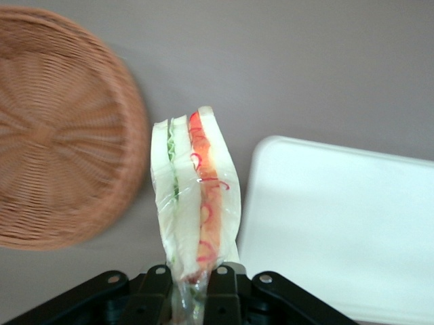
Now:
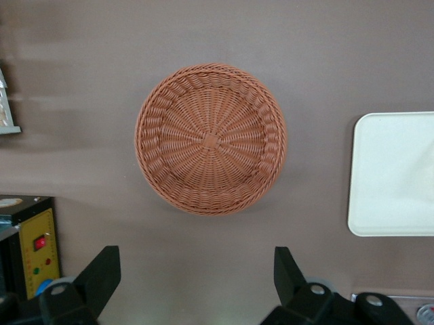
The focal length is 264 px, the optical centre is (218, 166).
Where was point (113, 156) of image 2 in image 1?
out of view
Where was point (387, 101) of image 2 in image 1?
[303, 124]
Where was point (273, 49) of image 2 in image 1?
[156, 21]
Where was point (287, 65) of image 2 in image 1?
[173, 47]
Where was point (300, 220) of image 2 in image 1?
hidden
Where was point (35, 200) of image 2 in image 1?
out of view
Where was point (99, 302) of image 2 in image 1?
on the gripper
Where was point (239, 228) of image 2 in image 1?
[76, 270]
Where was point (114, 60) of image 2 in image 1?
out of view
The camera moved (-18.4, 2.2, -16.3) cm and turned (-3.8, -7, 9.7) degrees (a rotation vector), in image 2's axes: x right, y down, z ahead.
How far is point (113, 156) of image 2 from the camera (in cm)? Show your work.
In image 1: out of view, so can't triangulate
Depth by eye ≈ 57.6 cm
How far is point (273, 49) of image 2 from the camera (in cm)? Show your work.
In image 1: (156, 21)
Lens distortion: small
With the camera's turn undone = (156, 21) rotated by (3.8, 7, -9.7) degrees = (162, 12)
Disparity in x = 162 - 273 = -111 px
Pixels from centre = 162 - 218 = -56 px
Depth = (focal length × move right - pixels from centre × move ahead) / disparity = (264 × (-18.4) - (-56) × (-16.3)) / (-111) = (-4857.6 - 912.8) / (-111) = -5770.4 / (-111) = 52.0 cm
